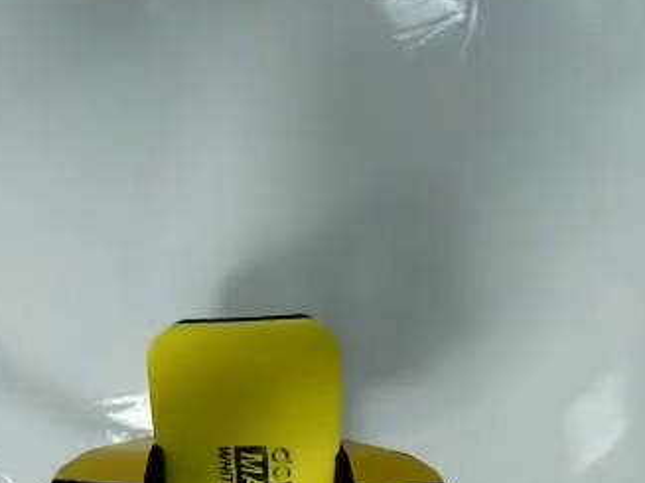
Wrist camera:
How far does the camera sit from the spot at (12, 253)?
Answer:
Maybe 148 mm.
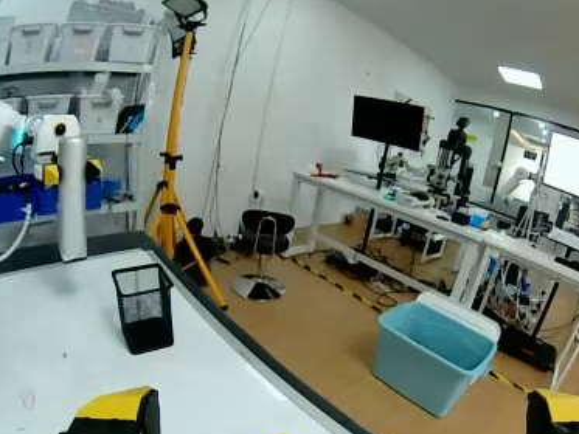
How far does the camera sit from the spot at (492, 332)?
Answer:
Maybe 1382 mm.
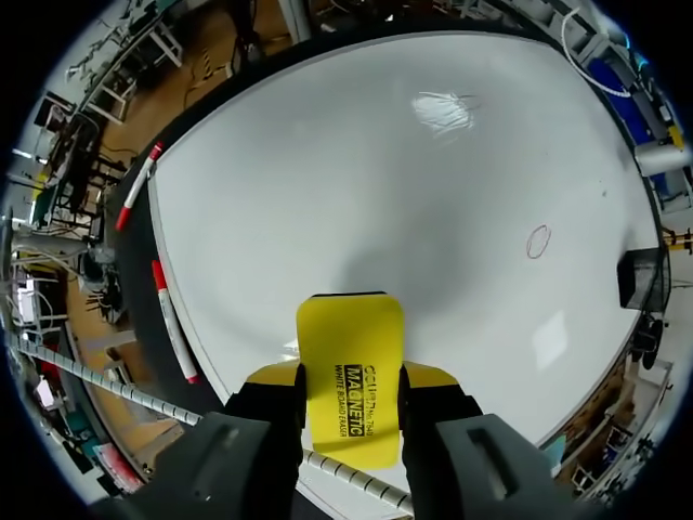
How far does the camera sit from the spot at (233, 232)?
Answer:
Maybe 187 mm.
